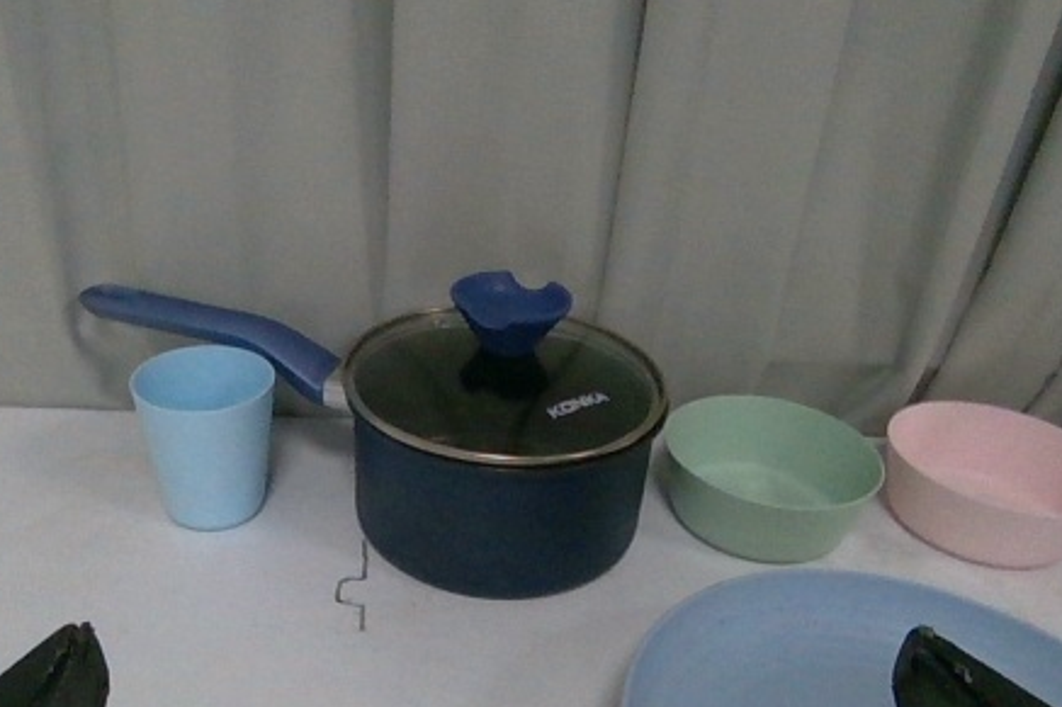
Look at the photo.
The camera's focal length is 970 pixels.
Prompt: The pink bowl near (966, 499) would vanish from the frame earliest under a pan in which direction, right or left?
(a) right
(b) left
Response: b

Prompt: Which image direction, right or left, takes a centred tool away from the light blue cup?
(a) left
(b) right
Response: b

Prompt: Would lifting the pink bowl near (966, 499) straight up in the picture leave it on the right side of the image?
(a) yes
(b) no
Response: a

